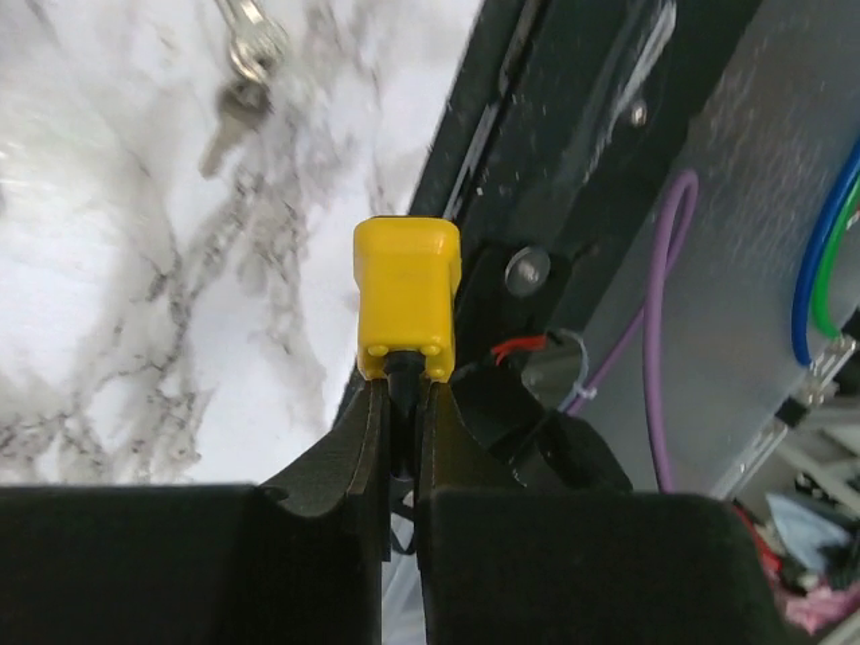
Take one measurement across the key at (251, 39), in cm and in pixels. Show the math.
Actual span ≈ 2.0 cm
Opposite edges: (230, 45), (285, 32)
Apparent span = √((285 - 230)² + (45 - 32)²) = 57 px
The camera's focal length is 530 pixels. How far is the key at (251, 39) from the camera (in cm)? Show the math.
Distance from the camera = focal length · actual span / apparent span = 530 · 2.0 / 57 = 18.6 cm
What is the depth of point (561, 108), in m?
0.259
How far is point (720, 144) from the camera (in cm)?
32.0
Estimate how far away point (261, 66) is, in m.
0.192
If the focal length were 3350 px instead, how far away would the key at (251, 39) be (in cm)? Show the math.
Distance from the camera = focal length · actual span / apparent span = 3350 · 2.0 / 57 = 117.5 cm
